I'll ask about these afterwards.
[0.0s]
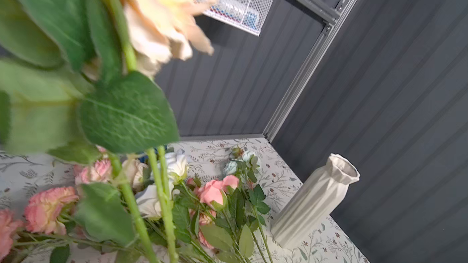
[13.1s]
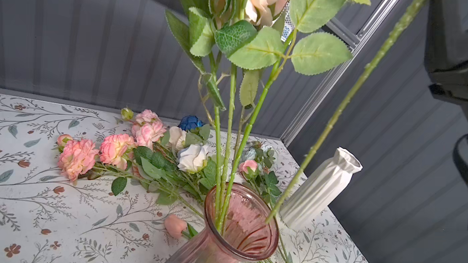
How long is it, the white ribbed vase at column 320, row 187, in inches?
9.8 inches

